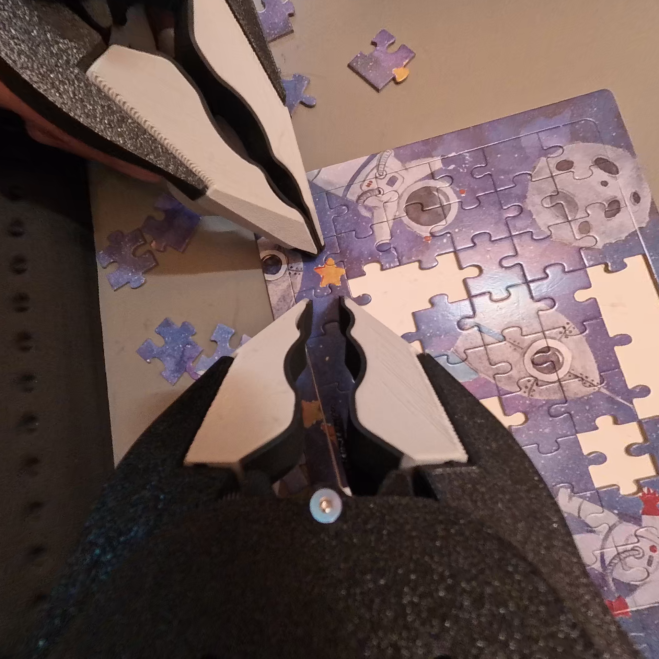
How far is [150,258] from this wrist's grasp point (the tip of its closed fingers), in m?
0.114

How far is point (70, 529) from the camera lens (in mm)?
140

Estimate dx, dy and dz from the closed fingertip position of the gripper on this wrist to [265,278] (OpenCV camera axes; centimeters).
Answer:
(-3.7, -1.5, 1.1)

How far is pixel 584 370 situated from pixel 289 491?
0.553ft

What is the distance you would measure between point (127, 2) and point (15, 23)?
1.60 inches

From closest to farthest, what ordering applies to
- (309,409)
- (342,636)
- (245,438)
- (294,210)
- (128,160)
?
(342,636)
(245,438)
(128,160)
(294,210)
(309,409)

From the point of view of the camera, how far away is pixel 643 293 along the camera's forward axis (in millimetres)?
147

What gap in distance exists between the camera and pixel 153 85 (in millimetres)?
89

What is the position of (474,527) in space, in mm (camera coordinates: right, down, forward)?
(25, 35, 49)

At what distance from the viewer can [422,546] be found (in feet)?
0.152

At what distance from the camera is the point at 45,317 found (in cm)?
15.0

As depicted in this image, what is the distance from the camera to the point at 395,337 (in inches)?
4.08

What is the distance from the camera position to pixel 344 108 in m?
0.170

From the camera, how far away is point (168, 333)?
0.537ft

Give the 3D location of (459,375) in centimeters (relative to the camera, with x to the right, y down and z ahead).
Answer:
(7.0, 2.5, 15.0)

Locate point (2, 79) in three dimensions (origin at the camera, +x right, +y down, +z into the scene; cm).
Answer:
(-8.7, -6.6, 7.3)

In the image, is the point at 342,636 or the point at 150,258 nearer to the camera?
the point at 342,636

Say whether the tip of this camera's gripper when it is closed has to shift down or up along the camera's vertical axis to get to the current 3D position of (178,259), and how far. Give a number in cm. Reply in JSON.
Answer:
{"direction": "up", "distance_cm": 2.7}

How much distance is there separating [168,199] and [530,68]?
9.08 inches

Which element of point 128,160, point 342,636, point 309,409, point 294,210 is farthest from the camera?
point 309,409

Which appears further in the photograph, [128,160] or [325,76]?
[325,76]

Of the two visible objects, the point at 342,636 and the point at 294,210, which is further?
the point at 294,210

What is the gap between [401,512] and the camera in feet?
0.166

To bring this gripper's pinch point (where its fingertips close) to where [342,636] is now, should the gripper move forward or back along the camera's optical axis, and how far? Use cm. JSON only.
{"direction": "back", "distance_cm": 11.5}

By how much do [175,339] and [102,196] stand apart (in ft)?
0.345

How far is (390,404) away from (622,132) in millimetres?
212

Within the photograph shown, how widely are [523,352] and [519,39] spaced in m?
0.186
